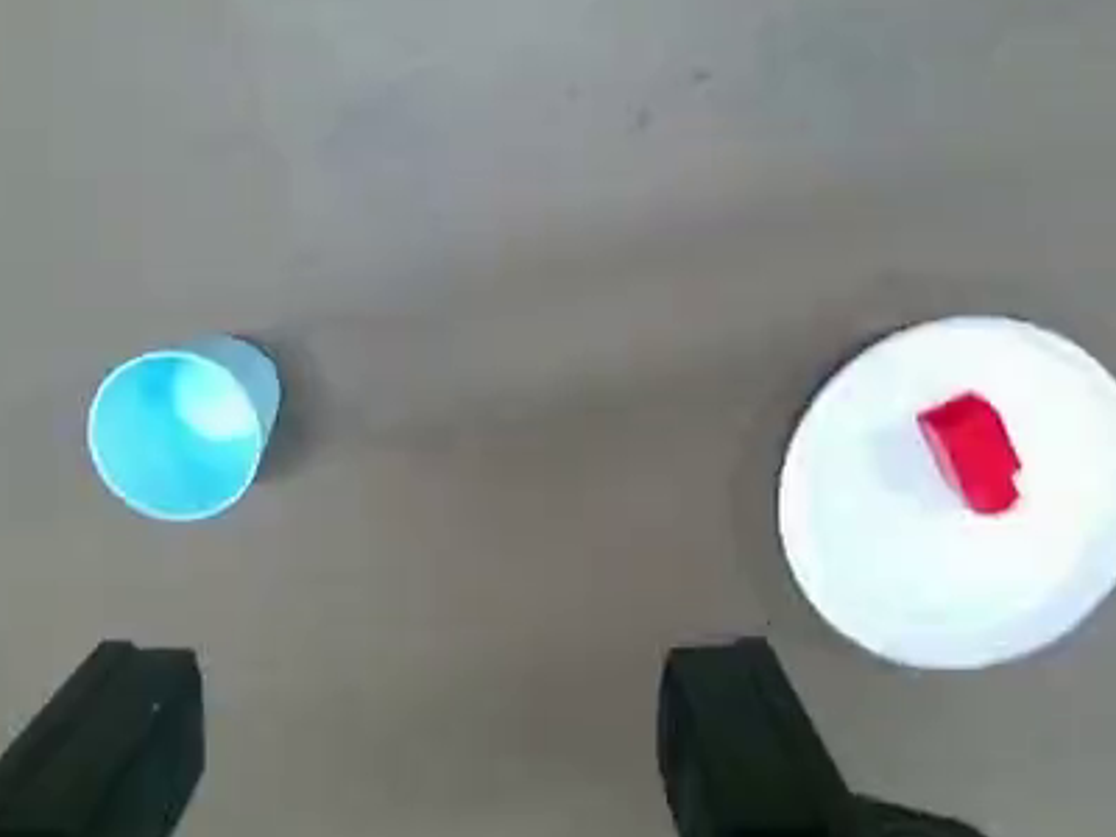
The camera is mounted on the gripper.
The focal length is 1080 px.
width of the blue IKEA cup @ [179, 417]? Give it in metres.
0.083 metres.
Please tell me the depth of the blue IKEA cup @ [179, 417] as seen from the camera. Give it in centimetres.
53.3 centimetres.
